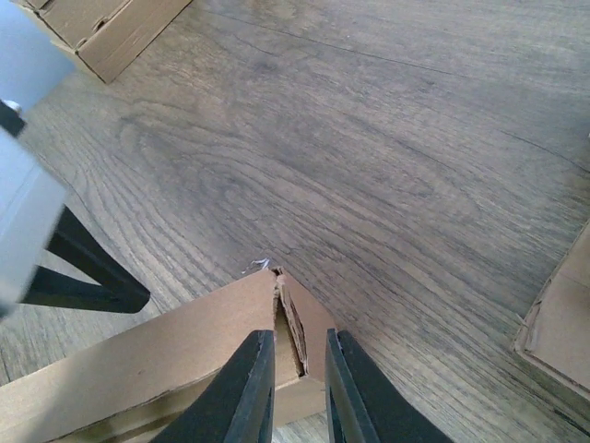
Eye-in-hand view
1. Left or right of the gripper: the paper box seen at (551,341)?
right
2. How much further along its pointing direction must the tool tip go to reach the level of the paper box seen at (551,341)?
5.8 centimeters
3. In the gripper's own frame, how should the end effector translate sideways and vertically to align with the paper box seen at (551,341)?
right: 12.0 centimeters; down: 5.1 centimeters
